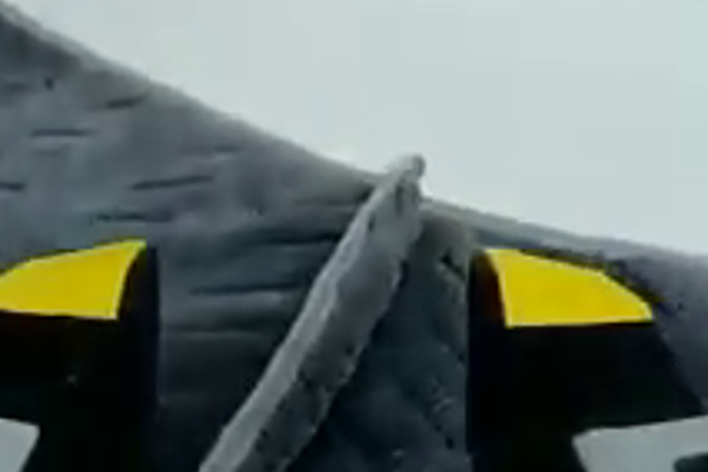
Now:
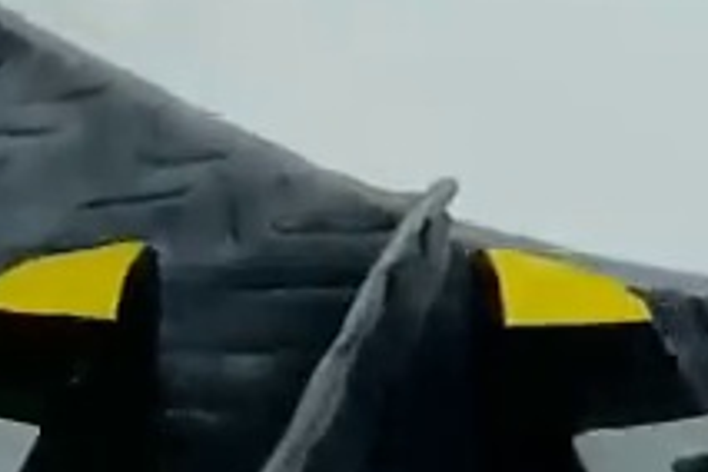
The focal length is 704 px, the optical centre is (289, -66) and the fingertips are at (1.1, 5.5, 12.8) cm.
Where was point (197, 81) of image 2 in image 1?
[220, 93]
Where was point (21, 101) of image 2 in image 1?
[72, 109]
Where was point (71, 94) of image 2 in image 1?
[114, 103]
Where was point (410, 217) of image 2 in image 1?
[383, 187]
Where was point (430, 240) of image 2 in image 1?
[403, 207]
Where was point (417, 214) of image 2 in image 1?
[390, 184]
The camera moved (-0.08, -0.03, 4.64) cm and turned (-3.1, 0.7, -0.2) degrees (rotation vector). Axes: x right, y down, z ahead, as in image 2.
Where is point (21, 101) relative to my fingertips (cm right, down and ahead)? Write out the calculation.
Match in image 1: (72, 109)
Lens distortion: too large to triangulate
Estimated depth ≈ 19.4 cm
Right of the camera ≈ -8.0 cm
Down from the camera ≈ 5.0 cm
From the fingertips = (right, down, depth) - fingertips = (-8.0, 5.0, 19.4) - (1.1, 5.5, 12.8) = (-9.1, -0.5, 6.6) cm
Between the fingers? no
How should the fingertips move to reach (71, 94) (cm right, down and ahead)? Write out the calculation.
Match in image 1: (114, 103)
Lens distortion: too large to triangulate
Estimated depth ≈ 19.8 cm
Right of the camera ≈ -6.5 cm
Down from the camera ≈ 4.8 cm
From the fingertips = (right, down, depth) - fingertips = (-6.5, 4.8, 19.8) - (1.1, 5.5, 12.8) = (-7.6, -0.7, 7.0) cm
Between the fingers? no
